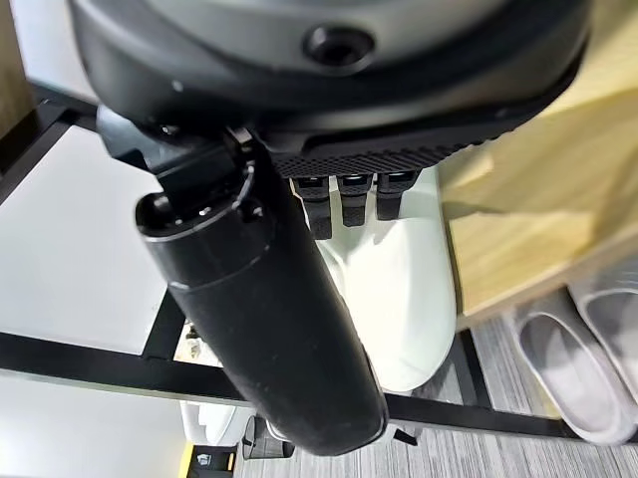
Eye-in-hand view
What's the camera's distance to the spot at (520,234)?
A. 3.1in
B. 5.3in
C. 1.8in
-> B
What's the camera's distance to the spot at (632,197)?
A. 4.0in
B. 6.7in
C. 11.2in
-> A
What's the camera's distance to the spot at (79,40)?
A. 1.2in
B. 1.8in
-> B
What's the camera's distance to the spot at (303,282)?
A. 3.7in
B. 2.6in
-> B
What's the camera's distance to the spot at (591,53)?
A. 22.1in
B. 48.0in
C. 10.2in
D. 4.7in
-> D
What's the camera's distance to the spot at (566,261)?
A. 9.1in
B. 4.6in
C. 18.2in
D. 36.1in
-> B
